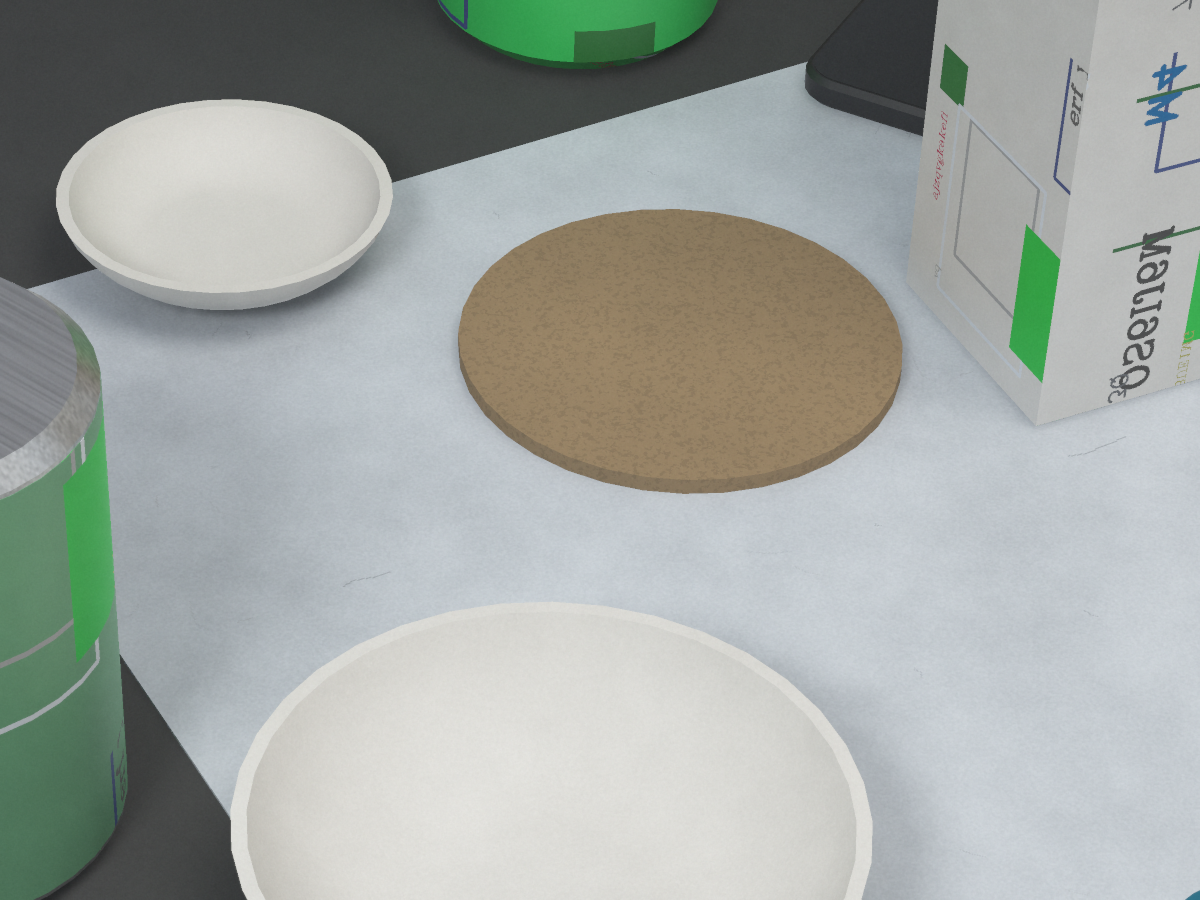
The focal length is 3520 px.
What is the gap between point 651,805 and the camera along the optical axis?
699 millimetres

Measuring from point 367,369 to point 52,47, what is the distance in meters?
0.16

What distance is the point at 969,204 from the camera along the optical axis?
0.81 metres

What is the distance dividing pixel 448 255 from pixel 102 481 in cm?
21.9

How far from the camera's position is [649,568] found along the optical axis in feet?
2.50

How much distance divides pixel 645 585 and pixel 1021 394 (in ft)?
0.36

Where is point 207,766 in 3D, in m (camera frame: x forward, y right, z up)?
(0.711, -0.079, -0.064)

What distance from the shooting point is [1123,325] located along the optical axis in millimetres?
798

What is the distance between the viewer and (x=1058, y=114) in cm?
76.0

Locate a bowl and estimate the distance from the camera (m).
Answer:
[224,202], 0.856 m

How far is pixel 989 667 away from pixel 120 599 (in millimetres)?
185

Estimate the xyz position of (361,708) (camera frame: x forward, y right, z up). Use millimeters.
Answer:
(693, -47, -51)

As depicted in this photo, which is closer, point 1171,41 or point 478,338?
point 1171,41

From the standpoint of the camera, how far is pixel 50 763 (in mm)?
658

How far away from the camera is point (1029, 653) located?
29.40 inches

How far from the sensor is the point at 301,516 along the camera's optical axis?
0.77 m

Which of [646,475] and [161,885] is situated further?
[646,475]

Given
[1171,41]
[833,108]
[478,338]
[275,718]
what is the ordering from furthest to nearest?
[833,108], [478,338], [1171,41], [275,718]
